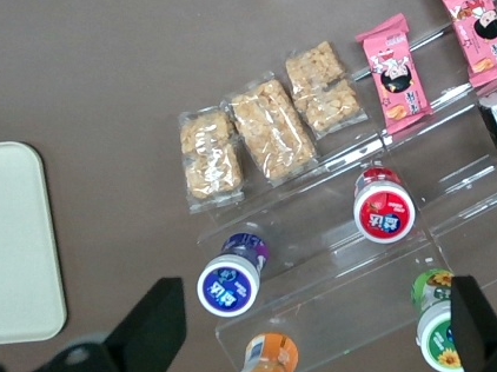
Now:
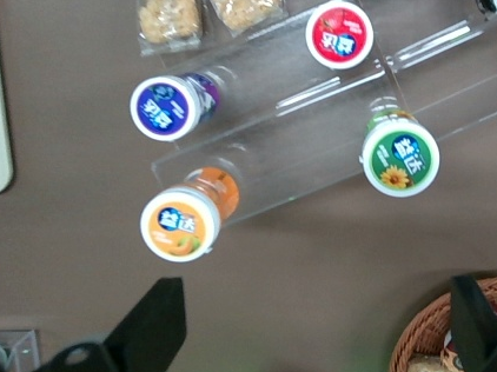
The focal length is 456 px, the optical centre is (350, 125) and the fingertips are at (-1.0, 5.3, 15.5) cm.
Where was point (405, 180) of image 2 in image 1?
[459, 360]
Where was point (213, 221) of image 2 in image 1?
out of view
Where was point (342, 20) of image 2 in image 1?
[386, 202]
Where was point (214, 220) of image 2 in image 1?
out of view
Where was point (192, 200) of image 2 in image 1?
out of view
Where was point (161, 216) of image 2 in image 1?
out of view
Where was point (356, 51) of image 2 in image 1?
[400, 227]
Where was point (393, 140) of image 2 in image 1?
[447, 327]
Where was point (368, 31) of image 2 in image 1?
[410, 209]
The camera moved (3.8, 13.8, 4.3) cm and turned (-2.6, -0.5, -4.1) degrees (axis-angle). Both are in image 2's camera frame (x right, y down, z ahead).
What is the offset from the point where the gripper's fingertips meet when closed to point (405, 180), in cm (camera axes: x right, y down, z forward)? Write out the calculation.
Match in image 1: (459, 360)
Lens distortion: small
Corrected for the turn = (459, 360) rotated by (2.6, 0.5, 4.1) degrees = (445, 342)
Shift in y = 342 - 180 = 162 px
Pixels from centre = 342 - 125 = 217 px
Depth = (focal length * move down - pixels from centre * move ahead) / shift = (456 * 13.8 - 217 * 4.3) / 162 = (6292.8 - 933.1) / 162 = 5359.7 / 162 = 33.1 cm
Right of the camera = (x - centre x) * depth / focal length = (405 - 350) * 33.1 / 456 = 4.0 cm
Down from the camera = (y - centre y) * depth / focal length = (180 - 125) * 33.1 / 456 = 4.0 cm
From the fingertips = (right, down, depth) - fingertips = (4.0, 4.0, 33.1) - (-1.0, 5.3, 15.5) = (5.0, -1.3, 17.6) cm
Would the fingertips close on that exact spot? no
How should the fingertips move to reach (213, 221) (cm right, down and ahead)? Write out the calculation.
Match in image 1: out of view, so can't triangulate
Depth by eye ~ 33.4 cm
Right of the camera = (x - centre x) * depth / focal length = (213 - 350) * 33.4 / 456 = -10.0 cm
Down from the camera = (y - centre y) * depth / focal length = (221 - 125) * 33.4 / 456 = 7.0 cm
From the fingertips = (right, down, depth) - fingertips = (-10.0, 7.0, 33.4) - (-1.0, 5.3, 15.5) = (-9.0, 1.7, 17.9) cm
Would the fingertips close on that exact spot? no
